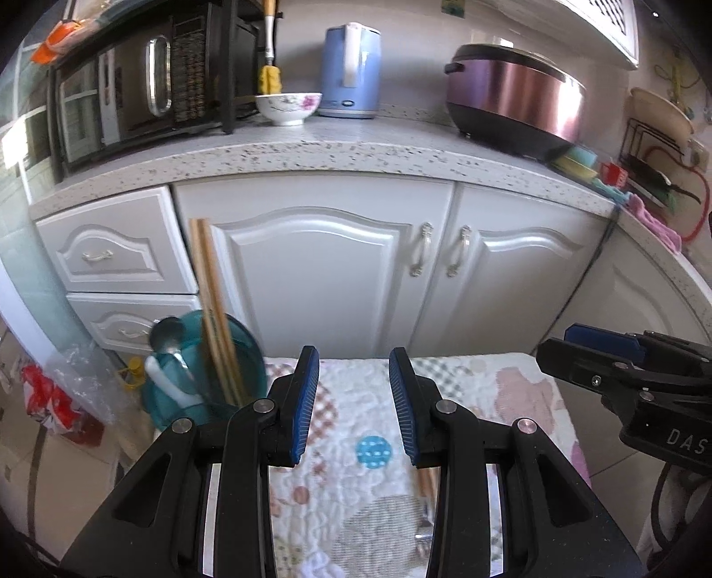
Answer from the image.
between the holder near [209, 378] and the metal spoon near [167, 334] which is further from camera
the holder
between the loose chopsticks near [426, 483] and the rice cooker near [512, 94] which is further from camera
the rice cooker
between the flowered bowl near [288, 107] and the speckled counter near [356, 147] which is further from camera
the flowered bowl
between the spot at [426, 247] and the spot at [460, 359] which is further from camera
the spot at [426, 247]
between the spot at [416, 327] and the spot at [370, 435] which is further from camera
the spot at [416, 327]
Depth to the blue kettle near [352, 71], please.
425 mm
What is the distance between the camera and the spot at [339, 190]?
370 mm
